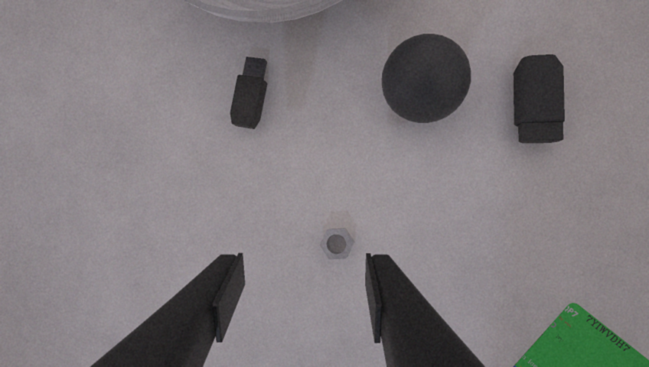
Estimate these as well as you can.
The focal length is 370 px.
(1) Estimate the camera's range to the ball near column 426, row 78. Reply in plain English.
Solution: The camera depth at the ball near column 426, row 78 is 16.5 cm.
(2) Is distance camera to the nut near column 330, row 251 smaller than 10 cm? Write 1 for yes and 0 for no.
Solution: 0
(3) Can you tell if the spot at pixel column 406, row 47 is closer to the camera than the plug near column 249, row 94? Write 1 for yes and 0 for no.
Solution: 1
